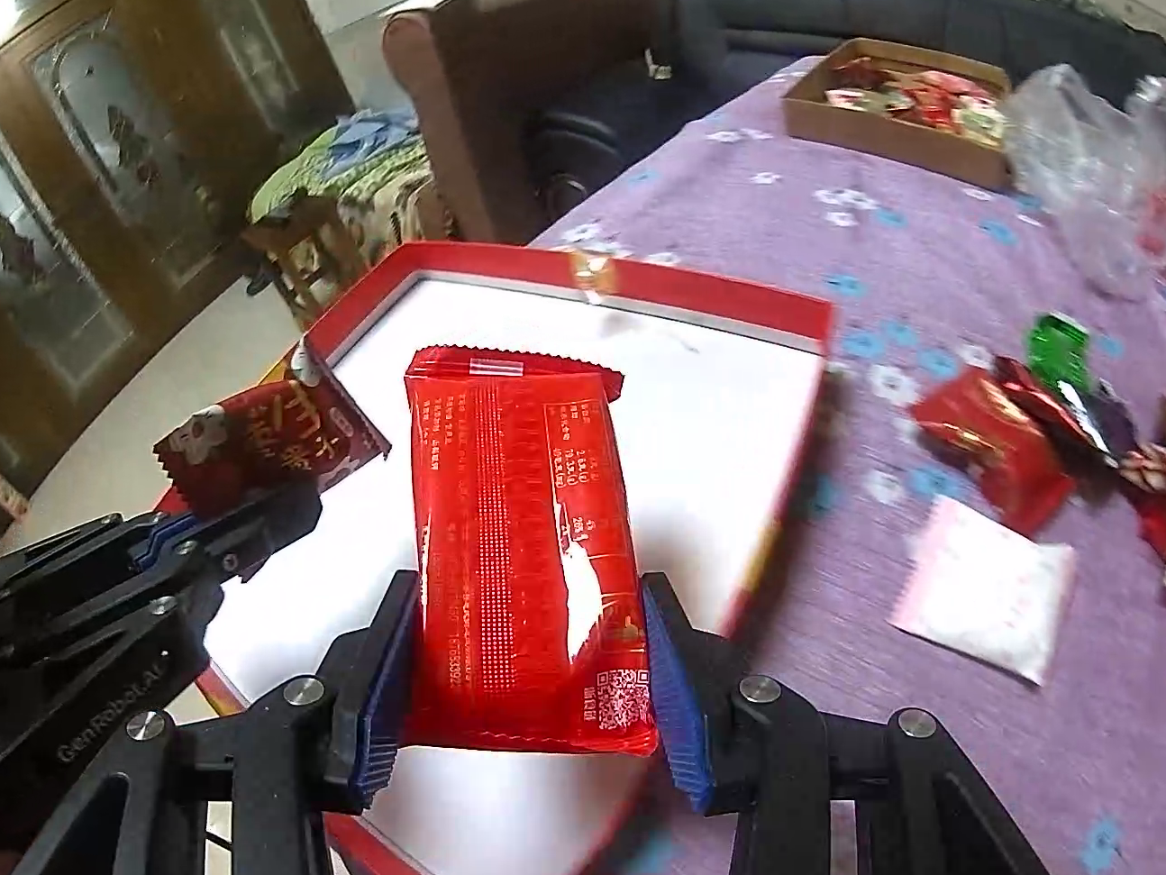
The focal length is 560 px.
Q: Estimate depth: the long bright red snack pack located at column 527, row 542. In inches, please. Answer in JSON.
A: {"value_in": 4.5}
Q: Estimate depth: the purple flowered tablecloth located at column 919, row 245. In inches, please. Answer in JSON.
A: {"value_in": 10.4}
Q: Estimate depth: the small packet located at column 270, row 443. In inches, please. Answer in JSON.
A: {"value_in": 6.2}
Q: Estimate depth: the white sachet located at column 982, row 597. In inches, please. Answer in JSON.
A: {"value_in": 5.3}
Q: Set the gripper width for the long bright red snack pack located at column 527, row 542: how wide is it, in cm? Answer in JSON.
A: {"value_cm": 4.6}
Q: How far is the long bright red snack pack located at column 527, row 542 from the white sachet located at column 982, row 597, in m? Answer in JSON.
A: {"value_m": 0.158}
